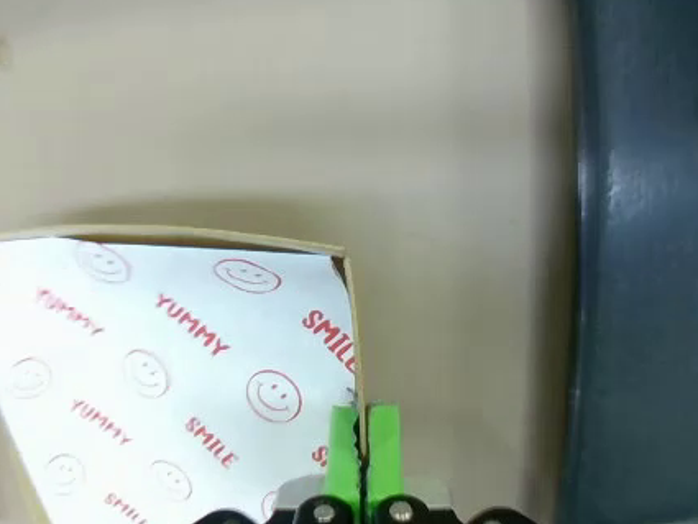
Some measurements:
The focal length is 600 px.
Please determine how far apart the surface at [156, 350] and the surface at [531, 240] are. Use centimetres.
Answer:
about 14.2 centimetres
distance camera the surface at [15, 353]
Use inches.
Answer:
about 6.7 inches
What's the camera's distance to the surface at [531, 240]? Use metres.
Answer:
about 0.221 metres
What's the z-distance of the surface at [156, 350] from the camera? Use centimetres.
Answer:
about 15.7 centimetres
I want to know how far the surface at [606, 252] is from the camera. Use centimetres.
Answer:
about 21.5 centimetres
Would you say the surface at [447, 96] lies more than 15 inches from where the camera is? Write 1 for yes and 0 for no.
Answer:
0
